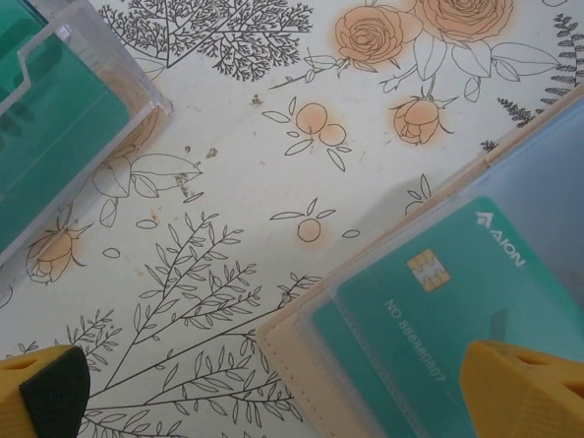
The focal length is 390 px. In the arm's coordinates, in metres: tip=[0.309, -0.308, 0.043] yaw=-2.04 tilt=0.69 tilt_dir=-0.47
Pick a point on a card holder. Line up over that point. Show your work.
Card holder: at (294, 342)
Where the gripper would land: (273, 350)
Offset right in the picture ≈ 0.008 m
Offset up in the picture ≈ 0.003 m
Picture right, in the arm's axes = (cos(yaw), sin(yaw)) = (cos(-2.04), sin(-2.04)) = (-0.452, -0.892)
Picture up, in the arm's axes = (-sin(yaw), cos(yaw)) = (0.892, -0.452)
Move = offset right · picture right + offset up · picture up = 0.008 · (-0.452, -0.892) + 0.003 · (0.892, -0.452) = (-0.001, -0.008) m
Goal = tip + move = (0.309, -0.308) + (-0.001, -0.008) = (0.308, -0.316) m
Distance to move = √((-0.001)² + (-0.008)²) = 0.008 m
Already lined up (within 0.02 m)? 0.008 < 0.02, so yes
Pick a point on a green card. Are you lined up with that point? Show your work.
Green card: at (417, 318)
Where the gripper would land: (273, 350)
Offset right in the picture ≈ 0.044 m
Offset up in the picture ≈ 0.010 m
Picture right, in the arm's axes = (cos(yaw), sin(yaw)) = (cos(-2.04), sin(-2.04)) = (-0.452, -0.892)
Picture up, in the arm's axes = (-sin(yaw), cos(yaw)) = (0.892, -0.452)
Move = offset right · picture right + offset up · picture up = 0.044 · (-0.452, -0.892) + 0.010 · (0.892, -0.452) = (-0.011, -0.044) m
Goal = tip + move = (0.309, -0.308) + (-0.011, -0.044) = (0.298, -0.352) m
Distance to move = √((-0.011)² + (-0.044)²) = 0.045 m
Lined up (within 0.02 m)? 0.045 ≥ 0.02, so no
